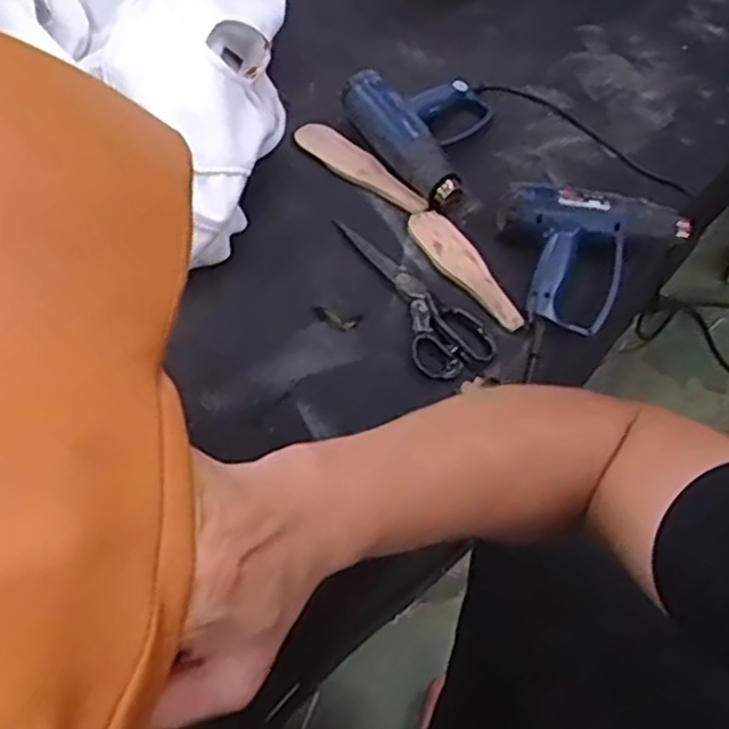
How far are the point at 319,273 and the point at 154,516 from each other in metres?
0.698

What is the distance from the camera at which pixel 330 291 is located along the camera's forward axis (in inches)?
35.99

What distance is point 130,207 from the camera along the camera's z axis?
368mm

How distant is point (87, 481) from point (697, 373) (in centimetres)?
116.6

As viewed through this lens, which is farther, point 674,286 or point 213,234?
point 674,286

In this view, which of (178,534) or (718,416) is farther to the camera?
(718,416)

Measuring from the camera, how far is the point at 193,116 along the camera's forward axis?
0.935m

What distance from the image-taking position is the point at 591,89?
1.142 m

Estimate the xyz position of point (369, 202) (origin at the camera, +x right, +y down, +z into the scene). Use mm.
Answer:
(7, -214, 1011)

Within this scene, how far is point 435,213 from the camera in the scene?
0.983m

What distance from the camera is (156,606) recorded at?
233mm

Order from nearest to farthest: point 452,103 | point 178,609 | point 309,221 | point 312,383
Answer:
point 178,609
point 312,383
point 309,221
point 452,103

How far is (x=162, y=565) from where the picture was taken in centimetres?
23.9

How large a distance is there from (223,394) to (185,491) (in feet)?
1.886

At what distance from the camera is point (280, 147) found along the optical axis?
3.466 feet

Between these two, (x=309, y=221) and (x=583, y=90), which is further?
(x=583, y=90)

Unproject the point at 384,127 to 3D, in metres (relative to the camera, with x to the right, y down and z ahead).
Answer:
(0.027, -0.320, 1.033)

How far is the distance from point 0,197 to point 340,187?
728 mm

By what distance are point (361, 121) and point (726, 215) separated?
0.648 m

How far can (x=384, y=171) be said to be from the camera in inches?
40.30

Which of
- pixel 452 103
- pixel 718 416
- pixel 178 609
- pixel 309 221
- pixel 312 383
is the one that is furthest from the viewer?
pixel 718 416

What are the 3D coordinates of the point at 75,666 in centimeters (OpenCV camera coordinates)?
(-8.0, 8.4, 21.2)

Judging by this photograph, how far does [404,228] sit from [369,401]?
0.274m
